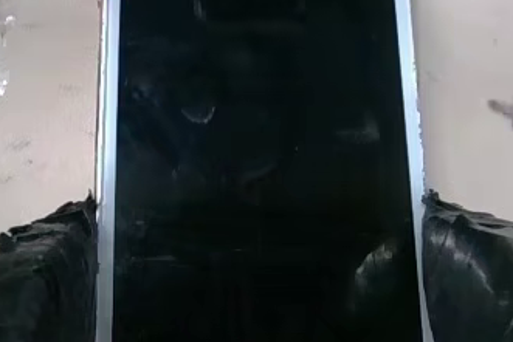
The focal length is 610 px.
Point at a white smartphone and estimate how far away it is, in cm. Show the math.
Location: (262, 335)
Edge pixels: (98, 139), (419, 139)
Apparent size = 419 - 98 = 321 px
Physical size ≈ 5.5 cm
Distance = focal length · physical size / apparent size = 610 · 5.5 / 321 = 10.5 cm
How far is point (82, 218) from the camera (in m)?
0.10
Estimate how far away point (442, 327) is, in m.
0.09
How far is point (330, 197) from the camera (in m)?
0.10
